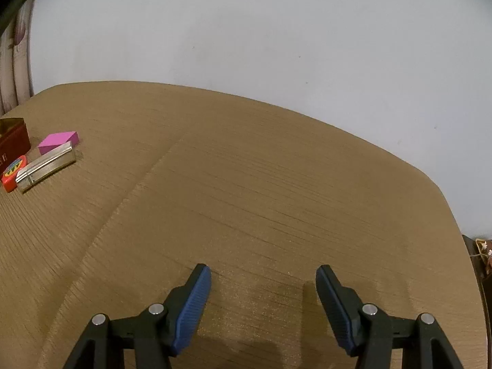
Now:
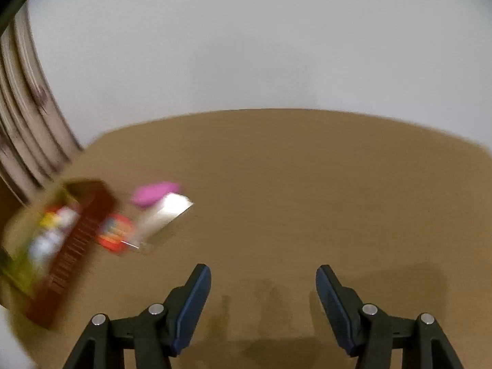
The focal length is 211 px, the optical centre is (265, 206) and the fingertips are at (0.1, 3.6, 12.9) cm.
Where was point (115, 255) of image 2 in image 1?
[5, 191]
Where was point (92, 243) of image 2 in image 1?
out of view
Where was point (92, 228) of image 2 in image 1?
[2, 165]
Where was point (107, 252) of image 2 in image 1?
[2, 187]
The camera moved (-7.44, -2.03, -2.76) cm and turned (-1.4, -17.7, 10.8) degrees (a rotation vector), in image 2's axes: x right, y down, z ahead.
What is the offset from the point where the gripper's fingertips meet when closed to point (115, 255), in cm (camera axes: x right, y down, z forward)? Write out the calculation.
Match in image 1: (5, 191)
Lens distortion: too large to triangulate
Depth ≈ 17.8 cm
Right of the camera ≈ -15.9 cm
Down from the camera ≈ 5.2 cm
Offset = (right, down, depth) - fingertips = (-15.9, 5.2, 17.8) - (0.1, 3.6, 12.9) = (-16.0, 1.6, 4.9) cm
Between the fingers? no
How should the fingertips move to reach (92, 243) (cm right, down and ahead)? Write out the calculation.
Match in image 1: out of view, so can't triangulate
Depth ≈ 19.1 cm
Right of the camera ≈ -21.3 cm
Down from the camera ≈ 4.5 cm
Offset = (right, down, depth) - fingertips = (-21.3, 4.5, 19.1) - (0.1, 3.6, 12.9) = (-21.4, 0.9, 6.2) cm
Between the fingers? no
